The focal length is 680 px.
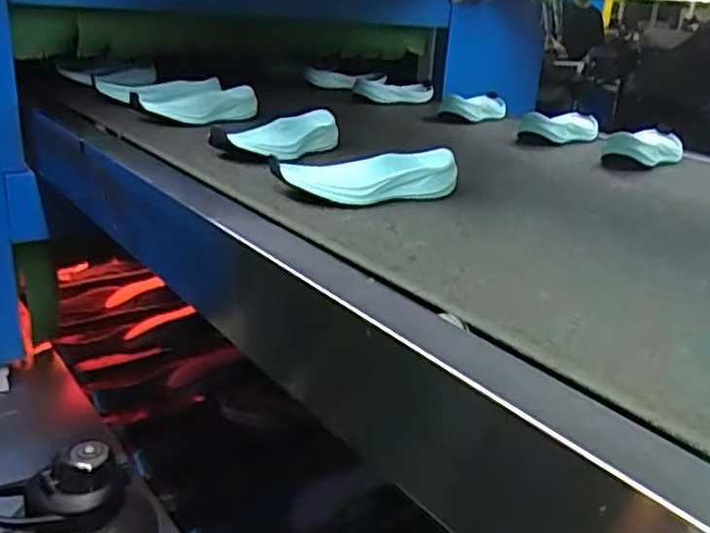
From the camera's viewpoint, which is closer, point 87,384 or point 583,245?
point 583,245

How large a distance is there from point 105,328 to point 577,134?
3.224 ft

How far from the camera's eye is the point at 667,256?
555 millimetres

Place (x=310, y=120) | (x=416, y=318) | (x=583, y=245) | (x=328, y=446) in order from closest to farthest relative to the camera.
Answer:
(x=416, y=318)
(x=583, y=245)
(x=310, y=120)
(x=328, y=446)

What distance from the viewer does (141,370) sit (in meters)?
1.256

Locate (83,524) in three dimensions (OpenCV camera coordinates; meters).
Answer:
(-0.219, 0.209, 0.566)

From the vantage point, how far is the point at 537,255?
559 mm

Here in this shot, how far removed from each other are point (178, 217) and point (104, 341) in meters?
0.824

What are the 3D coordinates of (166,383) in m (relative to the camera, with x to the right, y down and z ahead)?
(-0.327, 0.203, 1.211)

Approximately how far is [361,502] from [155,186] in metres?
0.480

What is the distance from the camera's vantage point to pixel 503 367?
0.355m

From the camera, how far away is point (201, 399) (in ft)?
3.826

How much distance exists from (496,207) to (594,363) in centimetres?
31.3

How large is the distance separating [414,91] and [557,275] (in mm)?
898

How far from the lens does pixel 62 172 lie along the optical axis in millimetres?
996

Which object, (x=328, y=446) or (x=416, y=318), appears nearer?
(x=416, y=318)

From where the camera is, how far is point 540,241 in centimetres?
58.7

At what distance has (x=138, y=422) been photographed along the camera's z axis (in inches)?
45.34

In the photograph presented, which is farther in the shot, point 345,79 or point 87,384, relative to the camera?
point 345,79

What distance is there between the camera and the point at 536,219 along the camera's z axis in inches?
25.36

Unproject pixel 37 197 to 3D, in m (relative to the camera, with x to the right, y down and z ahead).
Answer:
(-0.502, -0.110, 1.116)

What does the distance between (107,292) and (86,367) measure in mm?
259

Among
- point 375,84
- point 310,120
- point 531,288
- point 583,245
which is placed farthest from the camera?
point 375,84
